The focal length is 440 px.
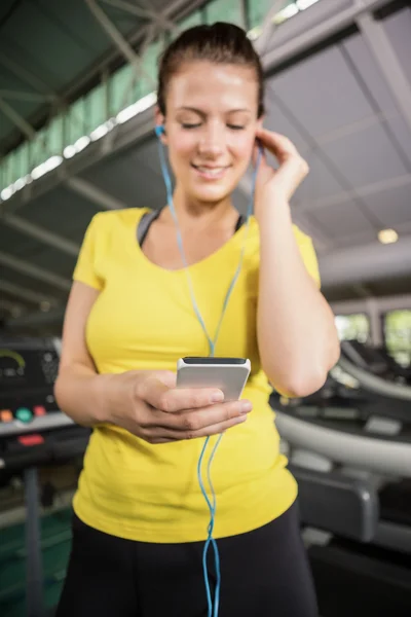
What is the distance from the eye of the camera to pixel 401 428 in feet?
12.3

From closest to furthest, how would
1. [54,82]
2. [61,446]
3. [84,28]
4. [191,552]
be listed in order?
[191,552] < [61,446] < [84,28] < [54,82]

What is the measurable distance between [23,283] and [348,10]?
10711mm

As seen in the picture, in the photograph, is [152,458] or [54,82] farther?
[54,82]

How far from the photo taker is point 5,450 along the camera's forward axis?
4.03 feet

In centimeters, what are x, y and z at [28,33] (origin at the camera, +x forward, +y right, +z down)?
(680, -275, -427)

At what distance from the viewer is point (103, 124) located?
24.3 feet

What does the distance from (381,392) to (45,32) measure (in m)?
7.02

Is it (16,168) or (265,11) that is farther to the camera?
(16,168)

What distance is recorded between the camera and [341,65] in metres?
5.02

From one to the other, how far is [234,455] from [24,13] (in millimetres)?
7913

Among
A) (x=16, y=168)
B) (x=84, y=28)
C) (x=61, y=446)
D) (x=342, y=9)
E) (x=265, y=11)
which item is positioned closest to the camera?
(x=61, y=446)

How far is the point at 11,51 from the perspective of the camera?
7.17 m

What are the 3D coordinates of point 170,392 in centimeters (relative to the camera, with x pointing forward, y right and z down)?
(47, -4, 9)

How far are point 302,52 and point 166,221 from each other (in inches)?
196

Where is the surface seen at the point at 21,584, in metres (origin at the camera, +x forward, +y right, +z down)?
(1.87, -0.79, 1.18)

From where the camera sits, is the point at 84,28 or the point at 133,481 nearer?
the point at 133,481

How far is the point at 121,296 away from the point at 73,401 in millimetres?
174

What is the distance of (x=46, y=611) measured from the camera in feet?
4.69

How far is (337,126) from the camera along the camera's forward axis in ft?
19.1

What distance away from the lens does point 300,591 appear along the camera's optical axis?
63cm

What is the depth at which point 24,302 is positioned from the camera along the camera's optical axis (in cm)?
1346

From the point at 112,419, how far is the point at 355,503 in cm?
88
